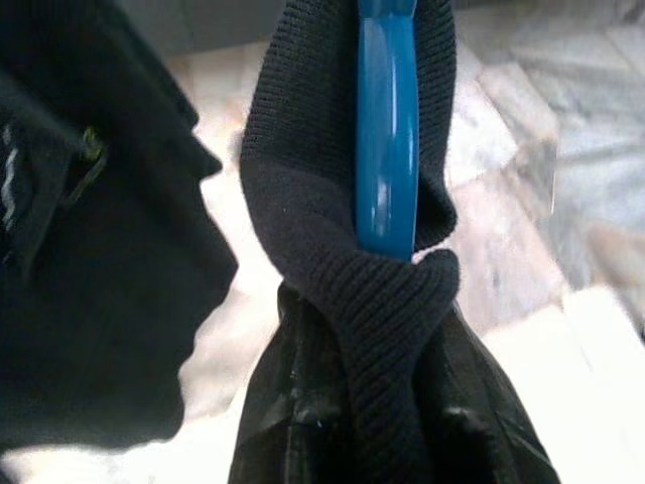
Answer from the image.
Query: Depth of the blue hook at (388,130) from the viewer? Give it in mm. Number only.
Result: 78
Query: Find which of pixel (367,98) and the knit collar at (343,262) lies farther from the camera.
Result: pixel (367,98)
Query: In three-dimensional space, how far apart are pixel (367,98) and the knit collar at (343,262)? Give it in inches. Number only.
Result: 1.5
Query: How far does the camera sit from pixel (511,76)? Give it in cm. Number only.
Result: 112.0
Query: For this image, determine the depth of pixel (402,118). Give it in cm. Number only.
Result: 7.8
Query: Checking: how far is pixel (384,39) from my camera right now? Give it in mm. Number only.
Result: 80
